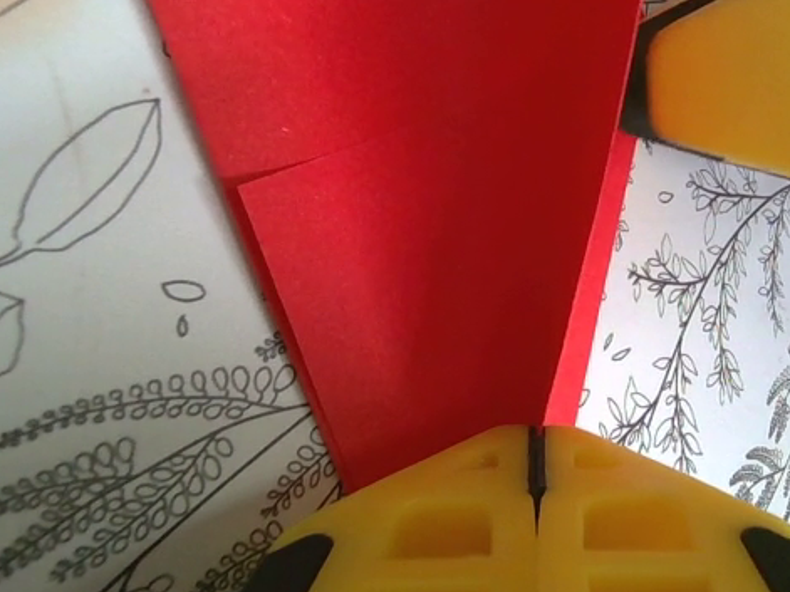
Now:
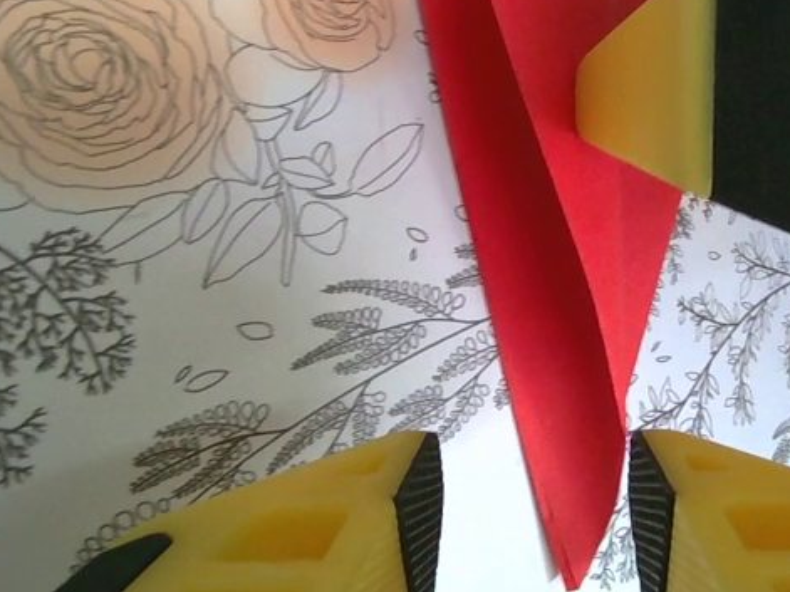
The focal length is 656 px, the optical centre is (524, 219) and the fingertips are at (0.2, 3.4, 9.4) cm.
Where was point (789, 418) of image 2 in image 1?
[781, 373]
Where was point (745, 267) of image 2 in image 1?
[706, 201]
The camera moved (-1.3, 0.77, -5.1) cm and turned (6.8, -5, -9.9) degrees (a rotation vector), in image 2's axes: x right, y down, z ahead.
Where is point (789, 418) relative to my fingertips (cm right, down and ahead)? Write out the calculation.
Match in image 1: (781, 373)
Lens distortion: small
Without the rotation = (781, 373) rotated by (-6.8, 5, 9.9) degrees = (821, 517)
Parallax in y = 517 - 418 = 99 px
Pixels from centre = 517 - 219 = 298 px
Depth = (focal length · move down - pixels from centre · move ahead) / parallax = (656 · 0.77 - 298 · (-5.1)) / 99 = (505.12 - (-1519.8)) / 99 = 2024.92 / 99 = 20.5 cm
Right of the camera = (x - centre x) · depth / focal length = (789 - 524) · 20.5 / 656 = 8.3 cm
Down from the camera = (y - centre y) · depth / focal length = (418 - 219) · 20.5 / 656 = 6.2 cm
Offset = (right, down, depth) - fingertips = (8.3, 6.2, 20.5) - (0.2, 3.4, 9.4) = (8.1, 2.8, 11.1) cm
Between the fingers? no
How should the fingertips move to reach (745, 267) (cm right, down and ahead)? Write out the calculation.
Match in image 1: (706, 201)
Lens distortion: small
Without the rotation = (706, 201) rotated by (-6.8, 5, 9.9) degrees = (764, 317)
Parallax in y = 317 - 267 = 50 px
Pixels from centre = 317 - 219 = 98 px
Depth = (focal length · move down - pixels from centre · move ahead) / parallax = (656 · 0.77 - 98 · (-5.1)) / 50 = (505.12 - (-499.8)) / 50 = 1004.92 / 50 = 20.1 cm
Right of the camera = (x - centre x) · depth / focal length = (745 - 524) · 20.1 / 656 = 6.8 cm
Down from the camera = (y - centre y) · depth / focal length = (267 - 219) · 20.1 / 656 = 1.5 cm
Offset = (right, down, depth) - fingertips = (6.8, 1.5, 20.1) - (0.2, 3.4, 9.4) = (6.6, -1.9, 10.7) cm
Between the fingers? no
